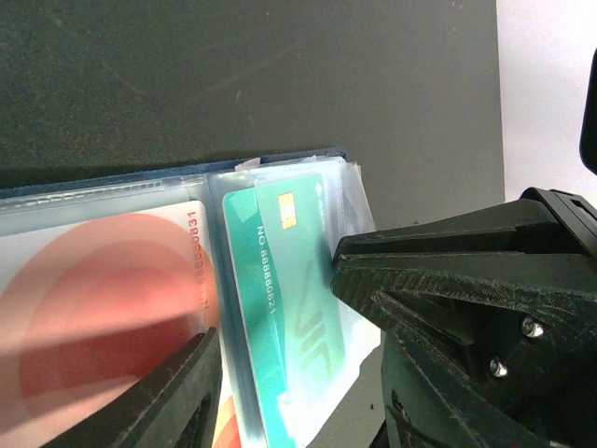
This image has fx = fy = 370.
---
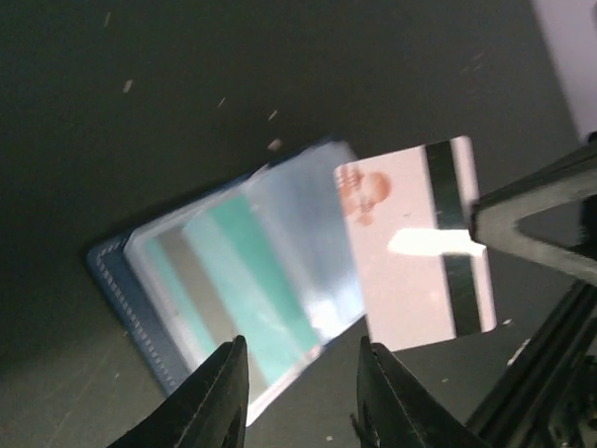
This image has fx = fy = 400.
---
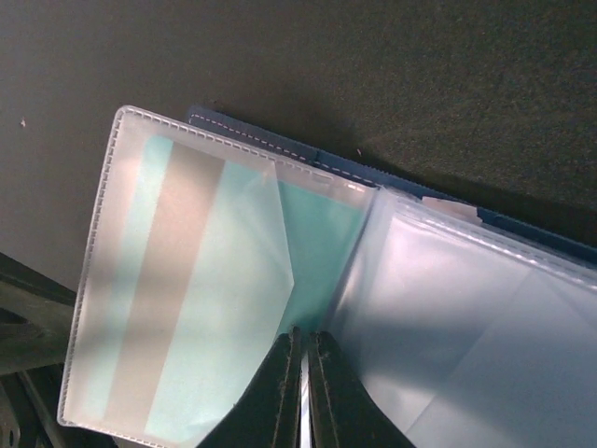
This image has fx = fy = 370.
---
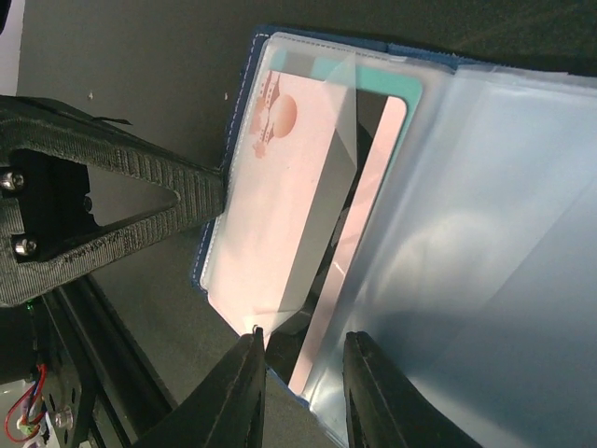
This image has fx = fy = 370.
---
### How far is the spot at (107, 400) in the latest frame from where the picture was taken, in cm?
Around 22.5 cm

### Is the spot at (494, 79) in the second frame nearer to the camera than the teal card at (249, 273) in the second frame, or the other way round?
The teal card at (249, 273) in the second frame

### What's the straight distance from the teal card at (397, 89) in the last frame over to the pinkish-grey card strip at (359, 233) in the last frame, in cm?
Around 3.5 cm

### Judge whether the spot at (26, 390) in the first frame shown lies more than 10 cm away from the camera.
No

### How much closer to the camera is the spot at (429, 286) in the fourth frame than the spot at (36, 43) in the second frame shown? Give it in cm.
7.9 cm

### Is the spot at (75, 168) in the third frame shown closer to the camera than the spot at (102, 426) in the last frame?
Yes

